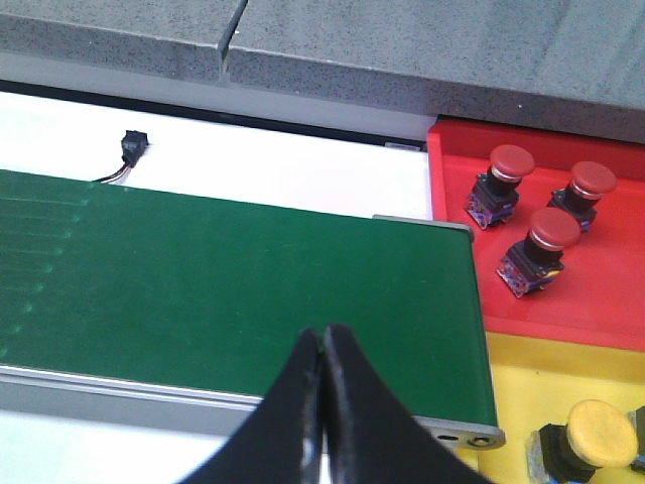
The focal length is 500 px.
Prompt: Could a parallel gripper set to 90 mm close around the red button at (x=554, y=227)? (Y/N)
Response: Y

